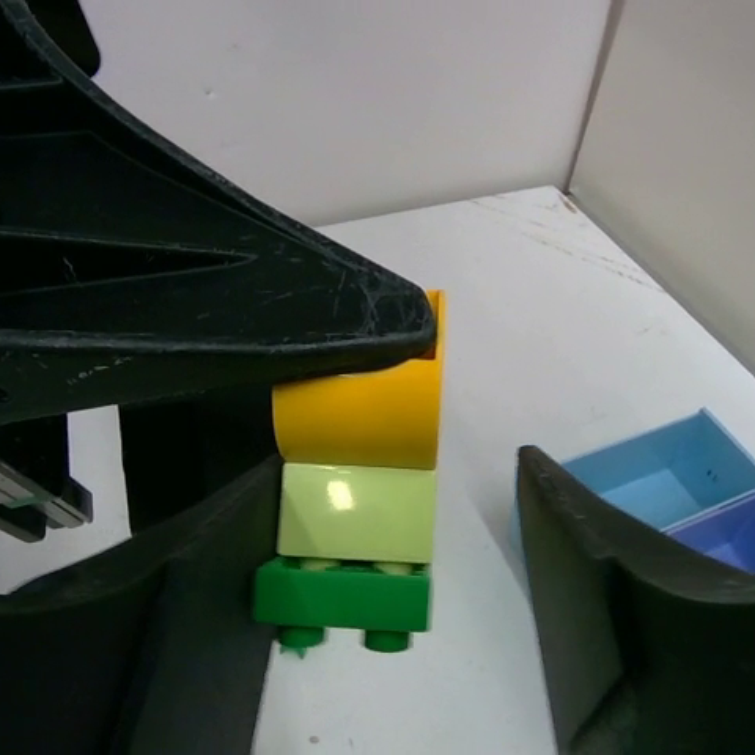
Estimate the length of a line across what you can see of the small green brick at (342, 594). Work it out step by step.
Actual span ≈ 1.1 cm
Endpoints: (340, 626), (344, 564)
Span in pixels = √((344 − 340)² + (626 − 564)²) = 62 px
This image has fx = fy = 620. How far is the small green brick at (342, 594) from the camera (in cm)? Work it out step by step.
Depth = focal length × actual span / span in pixels = 620 × 1.1 / 62 = 11.0 cm
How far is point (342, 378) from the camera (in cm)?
11.4
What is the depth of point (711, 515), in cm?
41.5
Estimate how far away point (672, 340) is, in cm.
64.2
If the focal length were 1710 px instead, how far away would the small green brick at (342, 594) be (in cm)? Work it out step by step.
Depth = focal length × actual span / span in pixels = 1710 × 1.1 / 62 = 30.3 cm
